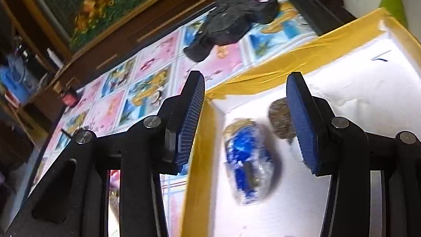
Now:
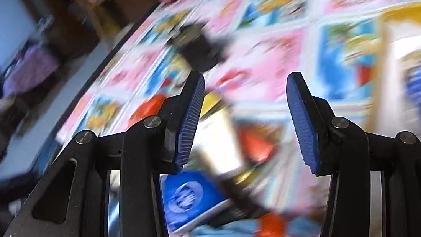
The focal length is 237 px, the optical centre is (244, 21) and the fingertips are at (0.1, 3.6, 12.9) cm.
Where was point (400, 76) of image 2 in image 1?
[222, 148]
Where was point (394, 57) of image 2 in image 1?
[221, 130]
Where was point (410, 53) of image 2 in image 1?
[226, 127]
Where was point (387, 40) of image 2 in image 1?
[215, 117]
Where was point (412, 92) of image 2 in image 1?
[229, 162]
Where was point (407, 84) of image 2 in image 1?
[226, 155]
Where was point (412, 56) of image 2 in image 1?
[228, 130]
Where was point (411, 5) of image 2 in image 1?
[228, 81]
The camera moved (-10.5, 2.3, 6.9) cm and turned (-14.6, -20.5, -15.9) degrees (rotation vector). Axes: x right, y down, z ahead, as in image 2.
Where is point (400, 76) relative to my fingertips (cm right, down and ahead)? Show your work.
Match in image 1: (222, 148)
Lens distortion: too large to triangulate
Estimated depth ≈ 17.2 cm
Right of the camera ≈ 13.9 cm
Down from the camera ≈ 4.9 cm
Offset = (right, down, depth) − fingertips = (13.9, 4.9, 17.2) − (0.1, 3.6, 12.9) = (13.8, 1.3, 4.3) cm
Between the fingers? no
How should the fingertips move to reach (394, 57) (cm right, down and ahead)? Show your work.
Match in image 1: (221, 130)
Lens distortion: too large to triangulate
Estimated depth ≈ 20.8 cm
Right of the camera ≈ 15.7 cm
Down from the camera ≈ 3.7 cm
Offset = (right, down, depth) − fingertips = (15.7, 3.7, 20.8) − (0.1, 3.6, 12.9) = (15.6, 0.1, 7.9) cm
Between the fingers? no
